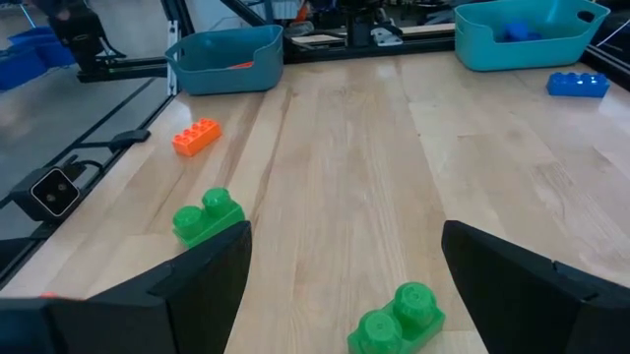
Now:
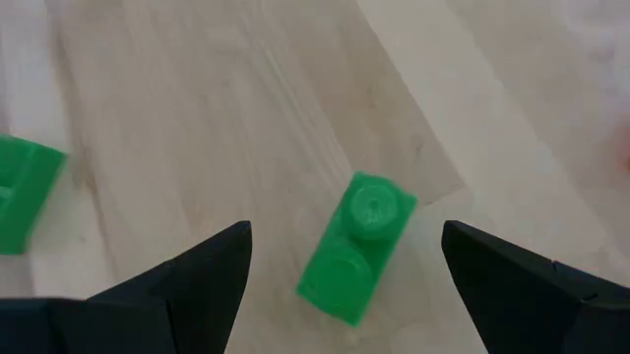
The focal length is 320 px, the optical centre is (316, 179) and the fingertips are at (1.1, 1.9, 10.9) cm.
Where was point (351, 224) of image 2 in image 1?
[398, 302]
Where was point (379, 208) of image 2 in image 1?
[418, 298]
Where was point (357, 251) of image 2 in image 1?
[396, 321]
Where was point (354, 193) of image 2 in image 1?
[405, 287]
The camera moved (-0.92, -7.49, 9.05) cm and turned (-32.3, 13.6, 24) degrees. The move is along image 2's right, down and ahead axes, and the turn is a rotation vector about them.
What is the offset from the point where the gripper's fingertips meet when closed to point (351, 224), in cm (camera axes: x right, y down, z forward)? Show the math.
Same point in image 1: (398, 302)
Lens distortion: small
With the camera's turn undone = (398, 302) rotated by (32.3, -13.6, -24) degrees = (322, 93)
Parallax in y = 93 - 224 = -131 px
Pixels from centre = 93 - 179 = -86 px
Depth = (focal length * move down - pixels from centre * move ahead) / parallax = (320 * (-7.49) - (-86) * 9.05) / (-131) = (-2396.8 - (-778.3)) / (-131) = -1618.5 / (-131) = 12.4 cm
Right of the camera = (x - centre x) * depth / focal length = (351 - 316) * 12.4 / 320 = 1.4 cm
Down from the camera = (y - centre y) * depth / focal length = (224 - 179) * 12.4 / 320 = 1.7 cm
From the fingertips = (right, down, depth) - fingertips = (1.4, 1.7, 12.4) - (1.1, 1.9, 10.9) = (0.3, -0.2, 1.5) cm
Between the fingers? maybe
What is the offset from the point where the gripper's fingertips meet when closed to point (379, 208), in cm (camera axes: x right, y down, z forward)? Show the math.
Same point in image 1: (418, 298)
Lens distortion: small
With the camera's turn undone = (418, 298) rotated by (32.3, -13.6, -24) degrees = (338, 82)
Parallax in y = 82 - 208 = -126 px
Pixels from centre = 82 - 179 = -97 px
Depth = (focal length * move down - pixels from centre * move ahead) / parallax = (320 * (-7.49) - (-97) * 9.05) / (-126) = (-2396.8 - (-877.85)) / (-126) = -1518.95 / (-126) = 12.1 cm
Right of the camera = (x - centre x) * depth / focal length = (379 - 316) * 12.1 / 320 = 2.4 cm
Down from the camera = (y - centre y) * depth / focal length = (208 - 179) * 12.1 / 320 = 1.1 cm
From the fingertips = (right, down, depth) - fingertips = (2.4, 1.1, 12.1) - (1.1, 1.9, 10.9) = (1.3, -0.8, 1.2) cm
Between the fingers? maybe
